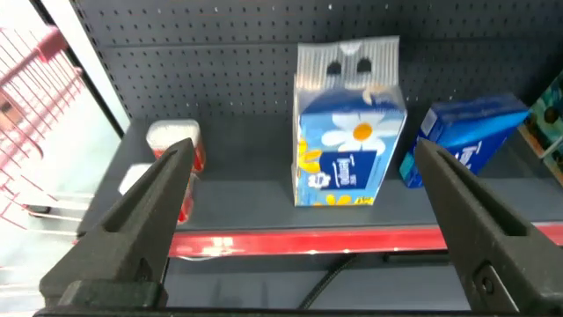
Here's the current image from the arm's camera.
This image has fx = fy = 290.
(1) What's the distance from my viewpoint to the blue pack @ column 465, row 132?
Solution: 438 mm
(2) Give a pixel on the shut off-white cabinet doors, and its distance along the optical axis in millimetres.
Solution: not in frame
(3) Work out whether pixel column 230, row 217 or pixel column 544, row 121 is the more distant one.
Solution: pixel column 544, row 121
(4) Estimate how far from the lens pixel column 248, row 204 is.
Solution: 502 mm
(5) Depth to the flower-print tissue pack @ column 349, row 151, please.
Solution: 396 mm
